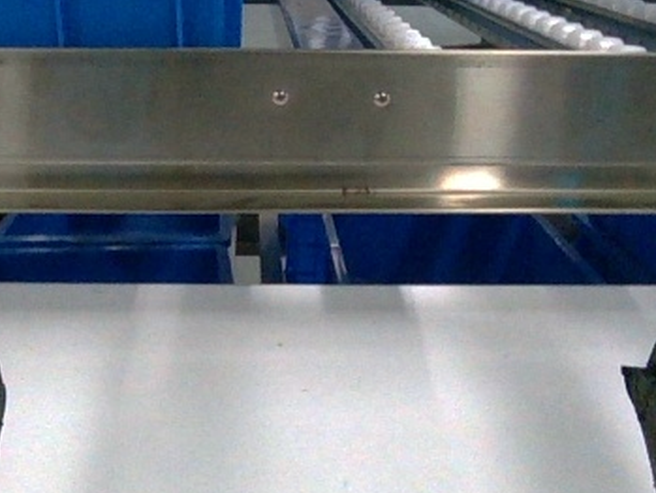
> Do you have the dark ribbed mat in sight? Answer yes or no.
No
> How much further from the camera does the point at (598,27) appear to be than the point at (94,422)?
Around 0.413 m deeper.
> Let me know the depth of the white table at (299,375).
Approximately 0.471 m.
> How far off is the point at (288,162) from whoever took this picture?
The depth is 0.450 m.
